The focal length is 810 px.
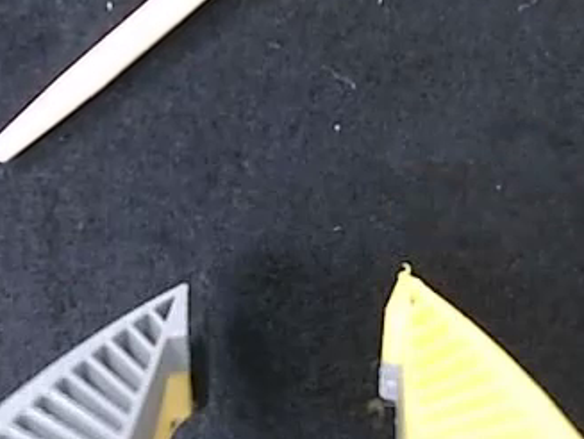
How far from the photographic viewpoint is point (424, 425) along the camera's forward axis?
0.098 meters

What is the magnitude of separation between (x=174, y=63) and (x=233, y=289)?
38 mm

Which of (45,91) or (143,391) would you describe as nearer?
(143,391)

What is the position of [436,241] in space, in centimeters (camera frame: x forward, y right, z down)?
(12.8, 2.2, 0.3)

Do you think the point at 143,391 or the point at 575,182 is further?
the point at 575,182

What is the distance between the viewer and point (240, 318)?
130 millimetres

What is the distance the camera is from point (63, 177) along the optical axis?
131mm

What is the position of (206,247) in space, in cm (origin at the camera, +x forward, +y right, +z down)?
(13.0, -1.4, 0.4)

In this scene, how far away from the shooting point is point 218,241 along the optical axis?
0.426 ft

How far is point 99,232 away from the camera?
13.1cm

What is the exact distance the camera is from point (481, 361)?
4.23 inches

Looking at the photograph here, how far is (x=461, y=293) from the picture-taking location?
0.420ft

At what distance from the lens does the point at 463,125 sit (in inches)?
4.96

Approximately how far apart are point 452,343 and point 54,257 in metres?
0.065

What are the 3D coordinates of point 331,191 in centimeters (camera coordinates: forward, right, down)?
(12.8, 0.6, -0.4)

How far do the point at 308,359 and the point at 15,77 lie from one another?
6.6 centimetres

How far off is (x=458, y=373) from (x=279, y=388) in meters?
0.035

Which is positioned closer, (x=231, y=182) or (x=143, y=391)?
(x=143, y=391)

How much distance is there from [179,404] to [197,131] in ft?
0.140

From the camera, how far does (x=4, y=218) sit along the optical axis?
0.132 meters
